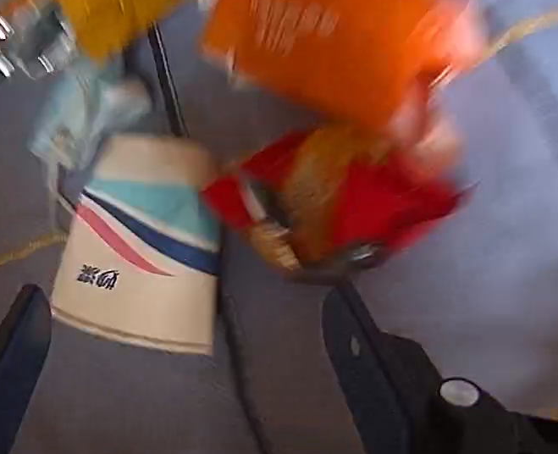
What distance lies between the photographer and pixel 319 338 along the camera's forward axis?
0.698 ft

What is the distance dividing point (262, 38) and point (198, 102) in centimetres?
5.5

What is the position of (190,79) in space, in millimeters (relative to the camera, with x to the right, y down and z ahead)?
(-47, -81, 275)

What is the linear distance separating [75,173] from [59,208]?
2.3cm

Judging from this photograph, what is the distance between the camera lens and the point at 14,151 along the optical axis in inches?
12.08

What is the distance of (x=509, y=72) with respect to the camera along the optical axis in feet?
0.702

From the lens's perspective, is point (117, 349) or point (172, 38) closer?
point (117, 349)

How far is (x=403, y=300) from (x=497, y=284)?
0.039 metres

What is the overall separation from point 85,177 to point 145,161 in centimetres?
8.7

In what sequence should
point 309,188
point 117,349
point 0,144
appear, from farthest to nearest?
point 0,144 > point 117,349 > point 309,188

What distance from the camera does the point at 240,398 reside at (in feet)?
0.707

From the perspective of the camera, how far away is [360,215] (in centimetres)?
19.2

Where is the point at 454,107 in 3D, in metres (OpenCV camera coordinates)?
(0.080, -0.050, 0.220)

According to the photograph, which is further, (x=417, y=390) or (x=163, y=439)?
(x=163, y=439)

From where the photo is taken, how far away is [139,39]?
29.9 centimetres

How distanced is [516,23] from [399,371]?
200 mm

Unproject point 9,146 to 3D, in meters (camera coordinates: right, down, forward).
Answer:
(-0.177, -0.051, 0.309)

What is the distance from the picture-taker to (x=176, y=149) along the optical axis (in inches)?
8.34

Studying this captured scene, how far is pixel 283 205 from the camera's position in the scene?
0.201 metres

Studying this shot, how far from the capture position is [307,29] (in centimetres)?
20.9

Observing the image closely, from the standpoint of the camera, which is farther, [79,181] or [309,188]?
[79,181]

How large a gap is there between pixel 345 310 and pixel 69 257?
0.516 ft

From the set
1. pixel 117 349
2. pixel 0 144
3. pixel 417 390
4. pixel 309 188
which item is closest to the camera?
pixel 417 390
